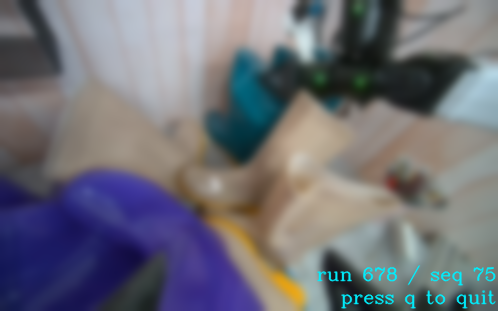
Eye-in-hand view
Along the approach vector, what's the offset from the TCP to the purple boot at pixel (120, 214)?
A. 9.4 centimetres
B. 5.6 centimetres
A
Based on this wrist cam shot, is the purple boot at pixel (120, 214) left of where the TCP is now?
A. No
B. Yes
B
